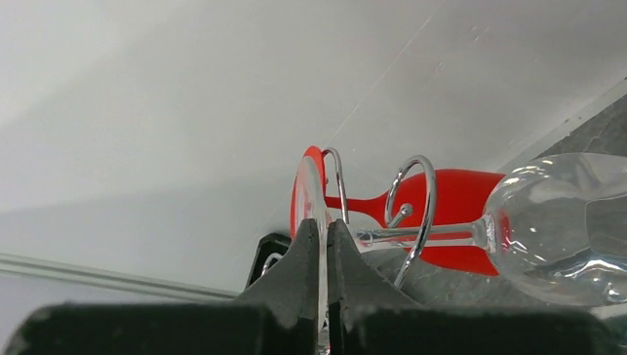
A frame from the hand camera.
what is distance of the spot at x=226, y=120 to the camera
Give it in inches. 22.0
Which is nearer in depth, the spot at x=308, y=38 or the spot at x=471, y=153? spot at x=308, y=38
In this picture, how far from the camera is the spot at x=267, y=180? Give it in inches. 26.1
